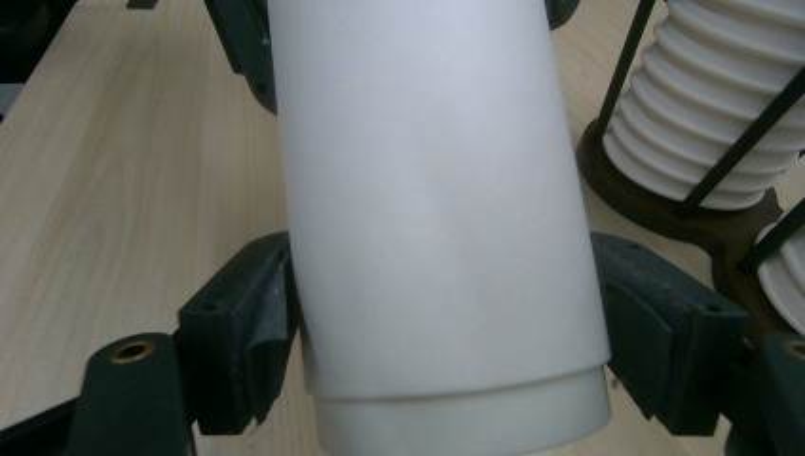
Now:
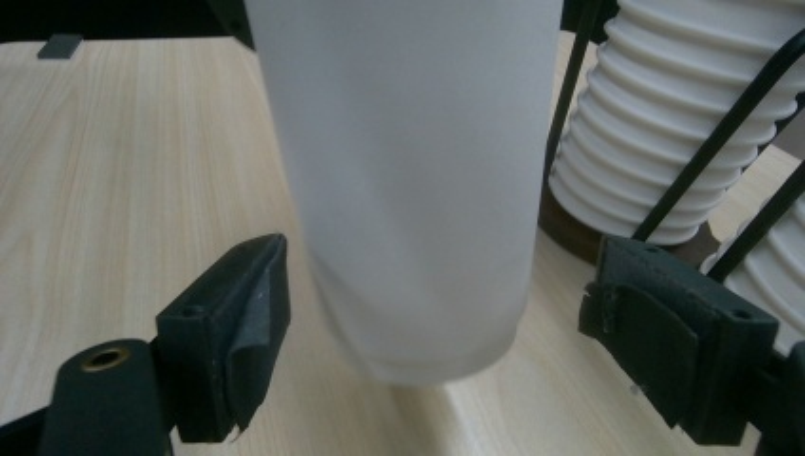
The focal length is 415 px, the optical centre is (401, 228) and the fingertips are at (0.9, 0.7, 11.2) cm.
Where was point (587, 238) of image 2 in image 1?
[637, 198]
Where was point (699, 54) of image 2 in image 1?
[756, 32]
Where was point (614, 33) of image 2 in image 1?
[674, 8]
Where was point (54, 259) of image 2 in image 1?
[140, 181]
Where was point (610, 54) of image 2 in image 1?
[668, 30]
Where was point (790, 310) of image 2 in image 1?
out of view
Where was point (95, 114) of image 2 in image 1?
[175, 59]
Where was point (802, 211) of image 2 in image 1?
out of view
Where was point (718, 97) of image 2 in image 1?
[772, 77]
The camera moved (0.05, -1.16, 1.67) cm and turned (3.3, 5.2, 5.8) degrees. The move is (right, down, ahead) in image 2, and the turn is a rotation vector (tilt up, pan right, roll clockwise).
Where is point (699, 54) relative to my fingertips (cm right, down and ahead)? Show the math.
In image 1: (756, 32)
Lens distortion: small
Without the rotation = (756, 32) rotated by (-3.3, -5.2, -5.8) degrees = (670, 43)
Parallax in x = 670 - 699 = -29 px
Pixels from centre = 670 - 401 = 269 px
Depth = (focal length * move right - pixels from centre * move ahead) / parallax = (415 * 0.05 - 269 * 1.67) / (-29) = (20.75 - 449.23) / (-29) = -428.48 / (-29) = 14.8 cm
Right of the camera ≈ 10.8 cm
Down from the camera ≈ -6.3 cm
From the fingertips = (right, down, depth) - fingertips = (10.8, -6.3, 14.8) - (0.9, 0.7, 11.2) = (9.9, -7.0, 3.6) cm
Between the fingers? no
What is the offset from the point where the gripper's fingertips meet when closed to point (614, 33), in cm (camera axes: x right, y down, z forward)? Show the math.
In image 1: (674, 8)
Lens distortion: small, but there's too little parallax to triangulate reliably
Depth by eye ≈ 18.4 cm
Right of the camera = (x - centre x) * depth / focal length = (614 - 401) * 18.4 / 415 = 9.4 cm
Down from the camera = (y - centre y) * depth / focal length = (33 - 228) * 18.4 / 415 = -8.6 cm
From the fingertips = (right, down, depth) - fingertips = (9.4, -8.6, 18.4) - (0.9, 0.7, 11.2) = (8.5, -9.3, 7.2) cm
Between the fingers? no
